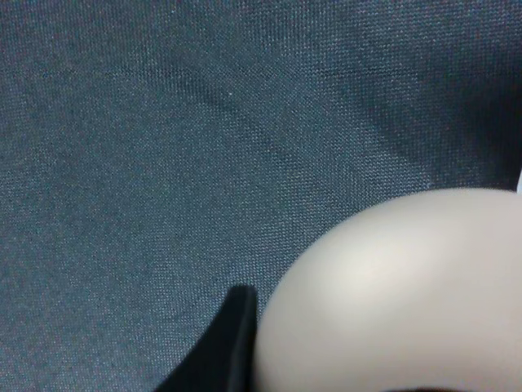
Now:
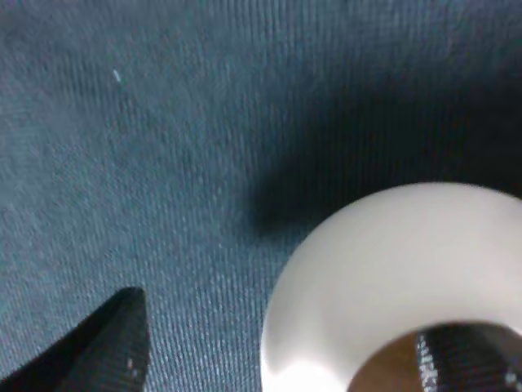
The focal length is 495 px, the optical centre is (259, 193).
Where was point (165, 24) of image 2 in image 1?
[259, 64]
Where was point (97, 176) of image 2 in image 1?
[209, 155]
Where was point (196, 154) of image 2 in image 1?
[271, 139]
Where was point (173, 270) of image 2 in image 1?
[252, 217]
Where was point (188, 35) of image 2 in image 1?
[272, 70]
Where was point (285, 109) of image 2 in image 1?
[326, 110]
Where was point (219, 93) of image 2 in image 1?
[288, 102]
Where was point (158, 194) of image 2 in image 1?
[246, 166]
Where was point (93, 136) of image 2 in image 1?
[209, 130]
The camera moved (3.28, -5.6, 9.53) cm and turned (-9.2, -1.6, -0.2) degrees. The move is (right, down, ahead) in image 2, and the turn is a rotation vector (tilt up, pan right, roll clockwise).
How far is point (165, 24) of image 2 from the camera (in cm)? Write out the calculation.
Same point in image 1: (259, 64)
Lens distortion: small
With the camera's turn undone = (259, 64) rotated by (9.2, 1.6, 0.2) degrees = (274, -25)
Parallax in x = 274 - 165 = 109 px
Pixels from centre = 274 - 259 = 15 px
Depth = (focal length * move right - pixels from centre * move ahead) / parallax = (495 * 3.28 - 15 * 9.53) / 109 = (1623.6 - 142.95) / 109 = 1480.65 / 109 = 13.6 cm
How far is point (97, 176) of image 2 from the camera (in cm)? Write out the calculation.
Same point in image 1: (209, 155)
Lens distortion: small
With the camera's turn undone = (209, 155) rotated by (9.2, 1.6, 0.2) degrees = (222, 73)
Parallax in x = 222 - 97 = 125 px
Pixels from centre = 222 - 259 = -37 px
Depth = (focal length * move right - pixels from centre * move ahead) / parallax = (495 * 3.28 - (-37) * 9.53) / 125 = (1623.6 - (-352.61)) / 125 = 1976.21 / 125 = 15.8 cm
